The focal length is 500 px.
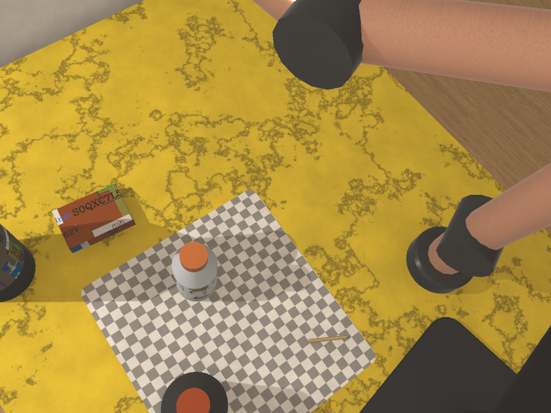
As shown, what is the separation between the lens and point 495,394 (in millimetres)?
604

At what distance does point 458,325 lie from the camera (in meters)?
0.633

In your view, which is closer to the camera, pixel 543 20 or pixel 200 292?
pixel 543 20

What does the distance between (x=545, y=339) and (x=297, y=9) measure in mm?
441

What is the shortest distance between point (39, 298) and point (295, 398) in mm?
327

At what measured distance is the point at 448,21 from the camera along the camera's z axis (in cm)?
31.7

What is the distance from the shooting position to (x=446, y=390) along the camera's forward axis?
0.599m

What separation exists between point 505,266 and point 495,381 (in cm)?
15.9

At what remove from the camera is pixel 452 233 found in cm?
55.2

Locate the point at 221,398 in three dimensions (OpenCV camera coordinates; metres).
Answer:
(-0.052, 0.186, 0.480)

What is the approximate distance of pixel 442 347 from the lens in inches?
24.38

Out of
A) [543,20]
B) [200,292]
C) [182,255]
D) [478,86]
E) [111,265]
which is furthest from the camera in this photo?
[478,86]

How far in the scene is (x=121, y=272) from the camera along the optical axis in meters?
0.619

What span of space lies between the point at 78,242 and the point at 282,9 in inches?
15.62

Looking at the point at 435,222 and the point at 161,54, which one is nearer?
the point at 435,222

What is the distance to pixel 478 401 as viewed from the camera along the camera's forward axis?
59.8 cm

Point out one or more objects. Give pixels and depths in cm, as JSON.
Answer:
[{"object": "bottle", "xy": [195, 271], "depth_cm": 52.8}, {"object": "box", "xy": [93, 218], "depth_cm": 62.1}]

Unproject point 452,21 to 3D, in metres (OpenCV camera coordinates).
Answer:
(0.113, -0.118, 0.317)
